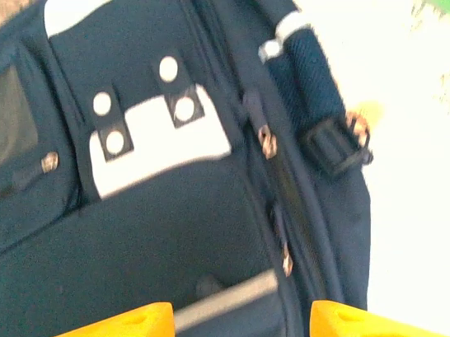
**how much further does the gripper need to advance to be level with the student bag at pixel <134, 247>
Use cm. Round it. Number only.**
11

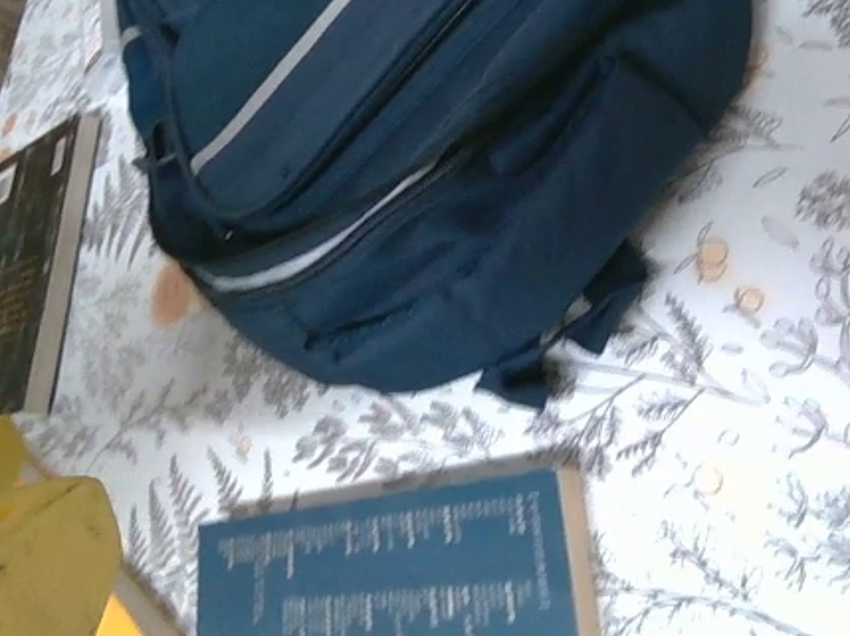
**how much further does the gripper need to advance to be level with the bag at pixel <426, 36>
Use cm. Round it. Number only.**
20

